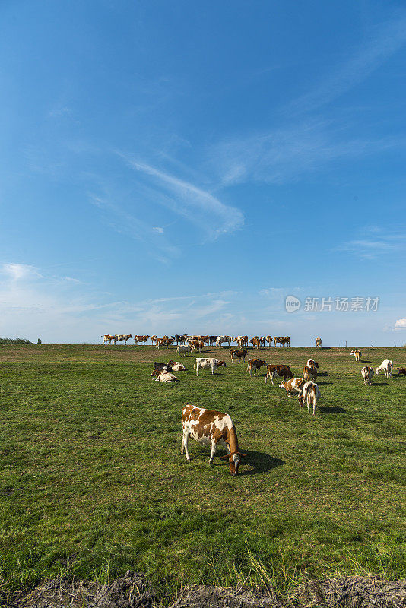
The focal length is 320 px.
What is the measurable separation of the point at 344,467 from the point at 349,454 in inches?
50.8

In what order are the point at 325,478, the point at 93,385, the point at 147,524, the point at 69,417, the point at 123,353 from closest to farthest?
the point at 147,524
the point at 325,478
the point at 69,417
the point at 93,385
the point at 123,353

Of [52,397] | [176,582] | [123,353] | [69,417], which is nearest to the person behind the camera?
[176,582]

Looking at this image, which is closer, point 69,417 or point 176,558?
point 176,558

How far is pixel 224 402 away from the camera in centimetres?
1961

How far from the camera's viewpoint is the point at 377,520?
27.2 ft

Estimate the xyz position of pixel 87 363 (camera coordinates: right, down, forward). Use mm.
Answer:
(-13478, 6938, 37000)

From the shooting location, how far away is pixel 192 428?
1205cm

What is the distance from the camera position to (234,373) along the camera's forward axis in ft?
105

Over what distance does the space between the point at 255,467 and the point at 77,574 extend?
6481 mm

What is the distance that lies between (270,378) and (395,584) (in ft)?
76.3

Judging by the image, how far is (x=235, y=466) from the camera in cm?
1066

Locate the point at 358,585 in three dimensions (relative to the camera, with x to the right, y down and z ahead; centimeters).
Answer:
(285, 517, 584)

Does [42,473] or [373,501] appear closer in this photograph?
[373,501]

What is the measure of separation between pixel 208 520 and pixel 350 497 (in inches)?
174

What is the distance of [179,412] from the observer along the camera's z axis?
1791 cm

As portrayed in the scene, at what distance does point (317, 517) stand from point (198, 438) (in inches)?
187

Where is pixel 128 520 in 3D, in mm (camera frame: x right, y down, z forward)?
(-1937, 5616, 8234)

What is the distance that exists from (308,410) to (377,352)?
39640 mm

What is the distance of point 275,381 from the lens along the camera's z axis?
90.5ft

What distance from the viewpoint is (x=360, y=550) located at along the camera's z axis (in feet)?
23.1

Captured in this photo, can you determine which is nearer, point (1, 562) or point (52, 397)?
point (1, 562)

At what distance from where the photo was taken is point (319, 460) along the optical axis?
466 inches
